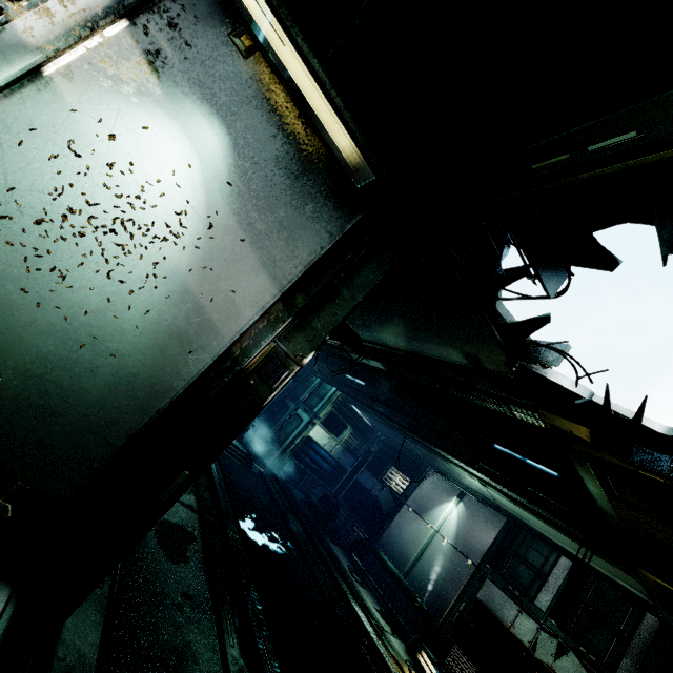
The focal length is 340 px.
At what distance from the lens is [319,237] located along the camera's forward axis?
2367 millimetres

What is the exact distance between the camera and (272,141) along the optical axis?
215 cm

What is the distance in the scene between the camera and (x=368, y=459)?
51.2 feet

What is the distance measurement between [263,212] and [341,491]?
1531cm

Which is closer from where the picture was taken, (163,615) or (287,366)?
(287,366)

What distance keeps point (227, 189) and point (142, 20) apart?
0.89 meters

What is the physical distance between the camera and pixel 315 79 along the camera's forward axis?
1.90 meters

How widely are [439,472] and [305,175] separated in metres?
12.1

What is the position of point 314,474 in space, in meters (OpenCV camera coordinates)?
(-0.98, 6.27, 15.27)

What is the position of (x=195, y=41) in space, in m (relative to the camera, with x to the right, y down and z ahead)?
(-0.80, -1.66, 1.89)

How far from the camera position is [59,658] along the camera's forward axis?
242cm

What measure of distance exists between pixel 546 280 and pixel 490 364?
1.76 metres

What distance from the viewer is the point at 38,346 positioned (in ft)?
5.74

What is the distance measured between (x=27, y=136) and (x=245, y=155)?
105cm

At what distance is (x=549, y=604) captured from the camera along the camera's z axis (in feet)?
27.8

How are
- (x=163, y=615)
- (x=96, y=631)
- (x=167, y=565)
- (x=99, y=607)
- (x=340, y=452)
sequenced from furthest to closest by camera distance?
(x=340, y=452)
(x=167, y=565)
(x=163, y=615)
(x=99, y=607)
(x=96, y=631)

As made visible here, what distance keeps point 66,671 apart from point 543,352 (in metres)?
4.79

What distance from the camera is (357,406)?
14.9 meters

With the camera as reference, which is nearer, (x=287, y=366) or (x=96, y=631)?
(x=287, y=366)

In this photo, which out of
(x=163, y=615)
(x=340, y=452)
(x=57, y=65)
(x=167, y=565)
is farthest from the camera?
(x=340, y=452)

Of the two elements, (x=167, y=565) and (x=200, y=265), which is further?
(x=167, y=565)

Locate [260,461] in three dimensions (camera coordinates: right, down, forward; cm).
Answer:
(-313, 512, 1383)

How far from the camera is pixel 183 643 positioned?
11.2 feet
